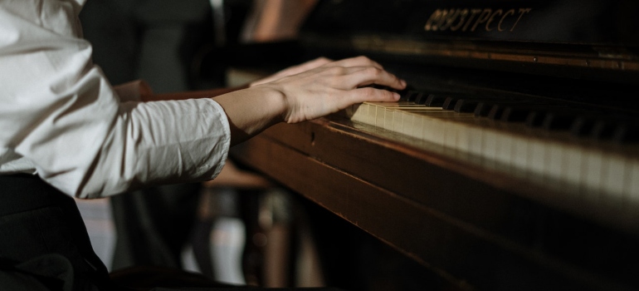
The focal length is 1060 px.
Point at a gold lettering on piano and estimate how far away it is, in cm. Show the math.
Pixel: (475, 19)
Endpoints: (426, 22), (529, 12)
Size in pixels = √((529 - 426)² + (22 - 12)²) = 103 px
Physical size ≈ 14.0 cm
Depth = focal length × physical size / size in pixels = 1060 × 14.0 / 103 = 144.1 cm
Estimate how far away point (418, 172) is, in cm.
110.9
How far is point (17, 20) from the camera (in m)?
1.042
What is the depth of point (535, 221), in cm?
97.0
